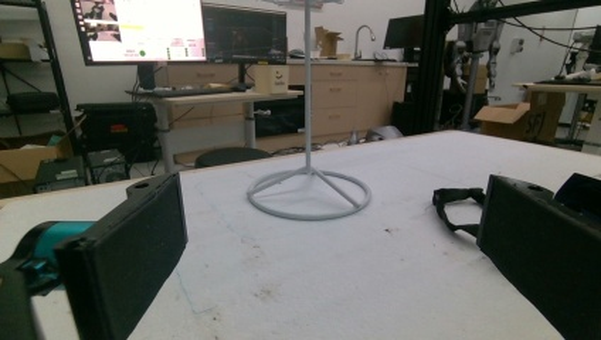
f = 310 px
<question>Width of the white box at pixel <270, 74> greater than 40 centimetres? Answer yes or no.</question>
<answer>No</answer>
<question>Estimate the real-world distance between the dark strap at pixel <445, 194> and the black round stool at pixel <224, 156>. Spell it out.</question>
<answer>One hundred eight centimetres</answer>
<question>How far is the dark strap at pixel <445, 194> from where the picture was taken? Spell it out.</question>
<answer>Thirty-two centimetres</answer>
